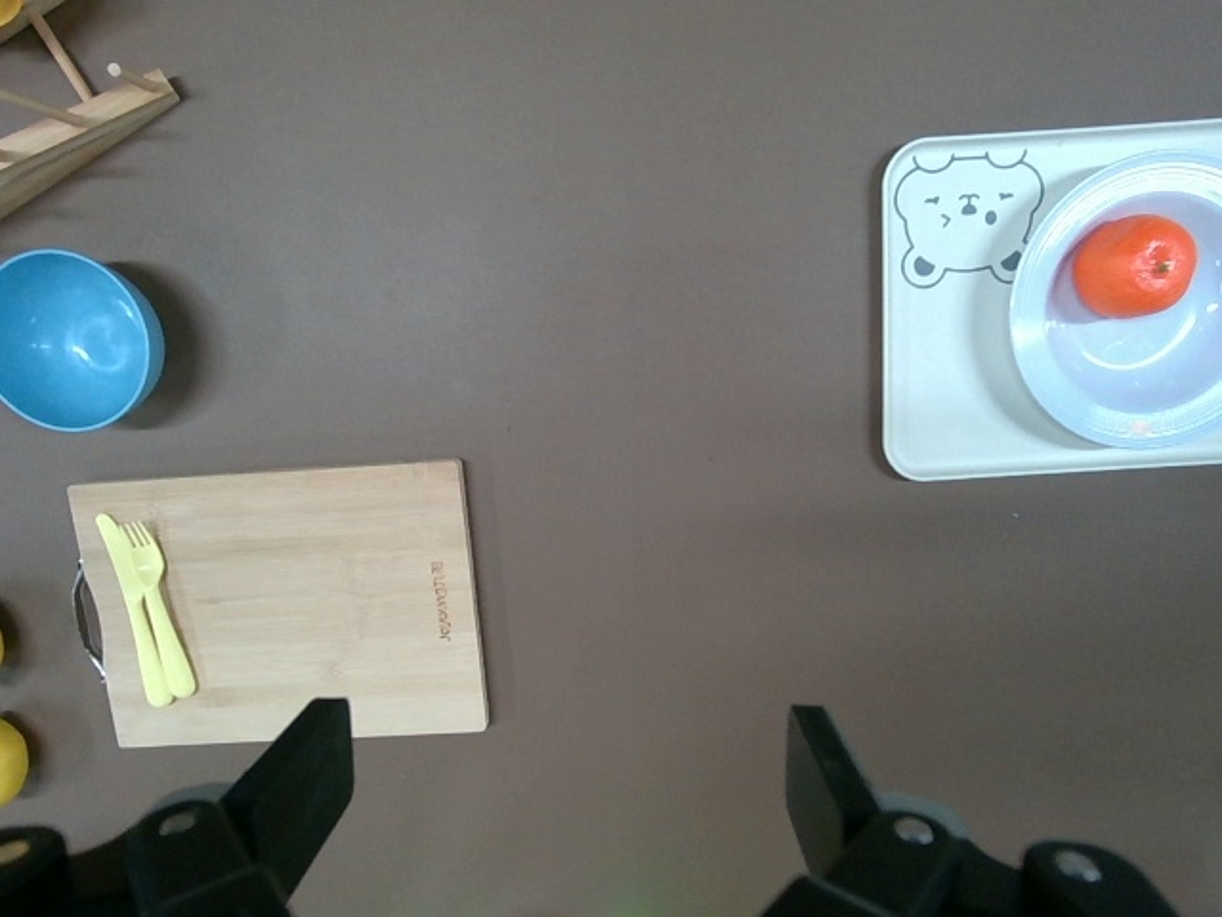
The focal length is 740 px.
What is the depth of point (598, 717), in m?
0.65
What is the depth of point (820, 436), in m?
0.61
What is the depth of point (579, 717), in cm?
65.1
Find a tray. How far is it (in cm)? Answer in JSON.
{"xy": [961, 415], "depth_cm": 59.9}
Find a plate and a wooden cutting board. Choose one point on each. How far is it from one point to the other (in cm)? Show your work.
Plate: at (1131, 383), depth ≈ 59.4 cm
Wooden cutting board: at (316, 583), depth ≈ 62.0 cm
Offset in the image plane ≈ 69.0 cm
Depth offset = 62.0 - 59.4 = 2.6 cm
Straight-line distance = √(offset in the image plane² + depth offset²) = √(69.0² + 2.6²) = 69.0 cm
